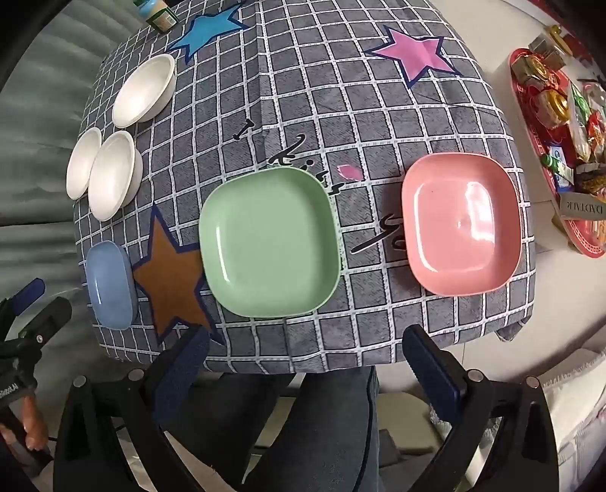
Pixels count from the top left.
- 60 cm — is pixel (362, 67) closer than that to the camera? Return a boolean.
- True
- Which is the far one, pixel (352, 61) or pixel (119, 217)?
- Depth comparison of pixel (352, 61) and pixel (119, 217): the farther is pixel (119, 217).
- What distance separates pixel (209, 161) from the camera? Measure in centimeters.
- The image puts pixel (209, 161) at a depth of 27.5 cm.
- Distance from pixel (352, 61) to pixel (119, 217)? Measure in centimeters.
- The distance separating pixel (119, 217) and pixel (352, 61) is roughly 43.7 cm.
- I need the actual distance from pixel (186, 127) to pixel (352, 360), not the on-screen one. Measure in centimeters.
- The direct distance between pixel (186, 127) and pixel (352, 360) works out to 39.2 cm.
- Distance between pixel (209, 161) and pixel (362, 67) please
Measure in centimeters.
- The distance of pixel (209, 161) from pixel (362, 67) is about 25.1 cm.
- Could you estimate how far pixel (352, 360) is from the camera? Measure in centimeters.
- Pixel (352, 360) lies at roughly 26.3 cm from the camera.
